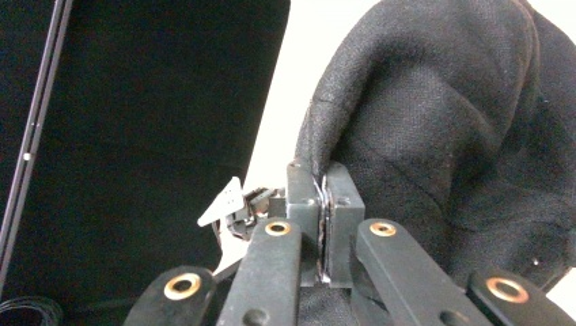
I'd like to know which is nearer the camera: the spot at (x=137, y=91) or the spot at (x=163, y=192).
The spot at (x=137, y=91).
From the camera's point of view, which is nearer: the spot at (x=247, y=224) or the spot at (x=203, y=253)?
The spot at (x=247, y=224).
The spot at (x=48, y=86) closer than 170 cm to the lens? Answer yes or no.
Yes.
